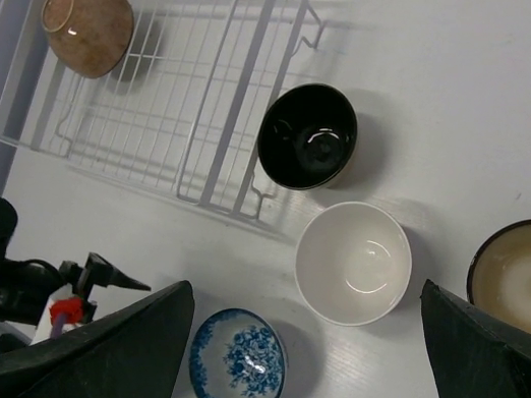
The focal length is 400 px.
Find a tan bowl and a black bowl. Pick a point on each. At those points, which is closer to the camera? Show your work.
Tan bowl: at (89, 31), depth ~ 51.9 cm
Black bowl: at (307, 131), depth ~ 45.5 cm
Comparison: 45.5 < 51.9
Answer: black bowl
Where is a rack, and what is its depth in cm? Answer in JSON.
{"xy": [167, 124], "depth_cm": 57.3}
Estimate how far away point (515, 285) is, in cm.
36.2
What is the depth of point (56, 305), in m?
0.32
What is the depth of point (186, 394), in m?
0.51
